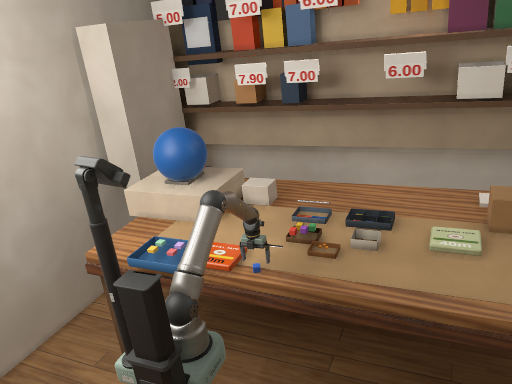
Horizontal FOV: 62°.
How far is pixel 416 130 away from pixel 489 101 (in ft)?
1.85

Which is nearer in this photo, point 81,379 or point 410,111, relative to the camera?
point 81,379

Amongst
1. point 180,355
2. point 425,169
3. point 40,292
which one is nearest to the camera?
point 180,355

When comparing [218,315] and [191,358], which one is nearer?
[191,358]

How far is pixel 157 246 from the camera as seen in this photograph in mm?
2200

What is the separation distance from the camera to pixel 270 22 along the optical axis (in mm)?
3148

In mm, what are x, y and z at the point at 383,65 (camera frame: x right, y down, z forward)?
(920, -913, 3080)

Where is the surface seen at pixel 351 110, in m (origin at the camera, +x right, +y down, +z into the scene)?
(0.738, -0.630, 3.298)

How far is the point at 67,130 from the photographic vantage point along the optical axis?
2968 mm

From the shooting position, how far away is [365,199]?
2618mm

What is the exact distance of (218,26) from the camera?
3.47 meters

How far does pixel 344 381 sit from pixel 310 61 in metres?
2.06

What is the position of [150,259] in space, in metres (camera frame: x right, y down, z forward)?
(-0.543, 0.348, 2.197)

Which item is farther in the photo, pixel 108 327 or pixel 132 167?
pixel 132 167

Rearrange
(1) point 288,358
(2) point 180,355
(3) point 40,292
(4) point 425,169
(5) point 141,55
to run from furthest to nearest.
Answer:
(4) point 425,169 > (5) point 141,55 > (3) point 40,292 > (1) point 288,358 > (2) point 180,355

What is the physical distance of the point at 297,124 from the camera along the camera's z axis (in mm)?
3522

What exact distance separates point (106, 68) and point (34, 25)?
1.589 feet

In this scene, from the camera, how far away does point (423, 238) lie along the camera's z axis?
6.921ft

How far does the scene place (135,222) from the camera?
2666mm

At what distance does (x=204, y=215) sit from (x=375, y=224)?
3.597ft

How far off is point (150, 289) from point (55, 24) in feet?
7.85

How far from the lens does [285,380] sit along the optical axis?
2.38 metres

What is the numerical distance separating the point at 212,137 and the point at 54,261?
1693 millimetres
